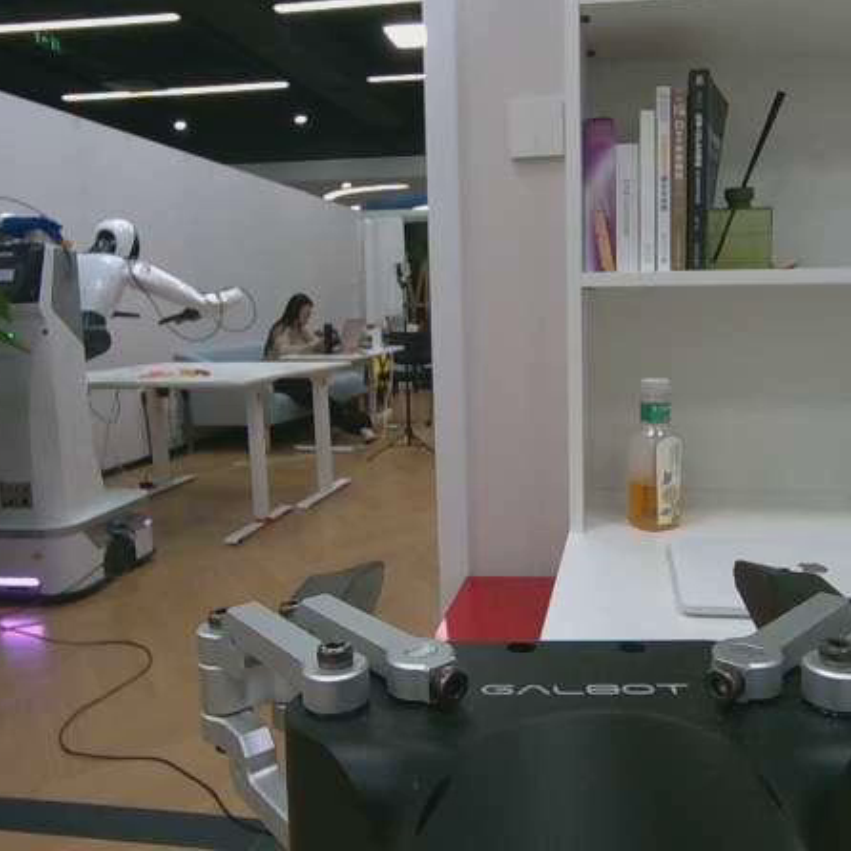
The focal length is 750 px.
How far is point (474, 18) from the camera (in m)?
1.179
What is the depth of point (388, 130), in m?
6.913
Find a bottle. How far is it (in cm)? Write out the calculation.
Location: (657, 449)
Edges: (655, 378), (655, 531)
Apparent size = 531 − 378 = 153 px
True size ≈ 20.5 cm
Depth = focal length × true size / apparent size = 750 × 20.5 / 153 = 100.5 cm
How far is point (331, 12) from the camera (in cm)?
666.8
